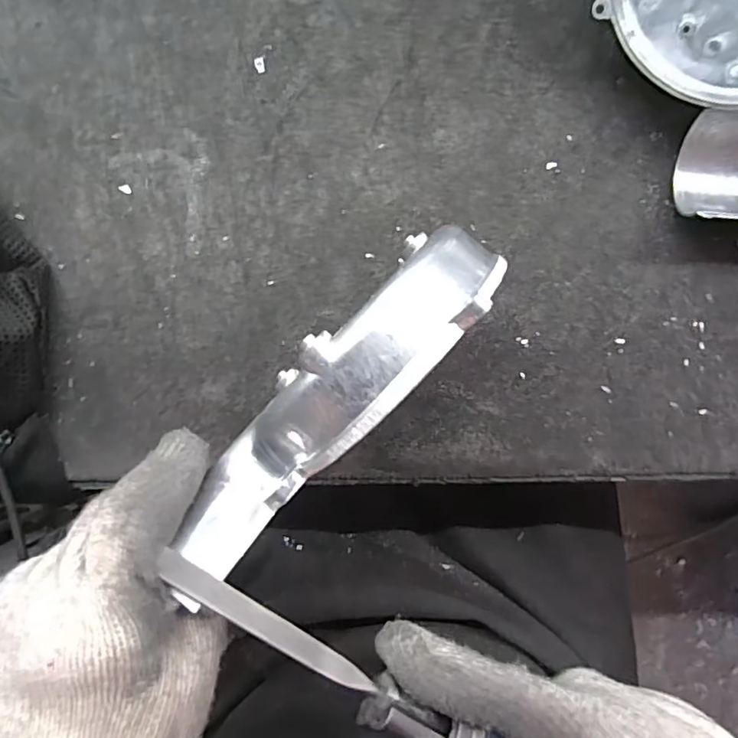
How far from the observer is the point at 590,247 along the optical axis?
0.326 metres

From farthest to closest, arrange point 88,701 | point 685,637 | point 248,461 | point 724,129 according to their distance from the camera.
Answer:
point 685,637 > point 724,129 > point 248,461 > point 88,701

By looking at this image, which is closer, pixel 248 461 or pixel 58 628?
pixel 58 628

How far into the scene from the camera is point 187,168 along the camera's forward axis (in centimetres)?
33.6

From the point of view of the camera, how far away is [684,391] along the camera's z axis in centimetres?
32.1

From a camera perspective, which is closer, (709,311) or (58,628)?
(58,628)

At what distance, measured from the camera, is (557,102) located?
33.0 centimetres

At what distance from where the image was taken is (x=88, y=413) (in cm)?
33.2

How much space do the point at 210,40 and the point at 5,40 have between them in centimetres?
13.2

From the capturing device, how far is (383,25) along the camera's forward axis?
0.336 meters

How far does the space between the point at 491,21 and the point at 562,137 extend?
0.085 m

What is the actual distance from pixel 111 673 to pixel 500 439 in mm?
229

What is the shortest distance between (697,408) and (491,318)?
0.435 ft

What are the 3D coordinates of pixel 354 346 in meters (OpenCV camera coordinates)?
(-0.005, -0.007, 0.179)

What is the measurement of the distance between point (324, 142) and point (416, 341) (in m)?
0.207

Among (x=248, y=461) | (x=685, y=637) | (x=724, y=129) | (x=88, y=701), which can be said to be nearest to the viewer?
(x=88, y=701)

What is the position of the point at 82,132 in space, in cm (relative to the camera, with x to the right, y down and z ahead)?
(-18.1, -14.9, 33.9)

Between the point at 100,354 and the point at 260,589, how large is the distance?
0.632 feet

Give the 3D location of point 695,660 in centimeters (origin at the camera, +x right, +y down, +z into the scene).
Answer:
(61.7, 55.0, 101.5)

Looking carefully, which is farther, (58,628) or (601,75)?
(601,75)

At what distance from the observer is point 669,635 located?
1029mm

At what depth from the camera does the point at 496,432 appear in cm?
32.3

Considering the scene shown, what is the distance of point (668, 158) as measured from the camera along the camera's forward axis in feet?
1.056
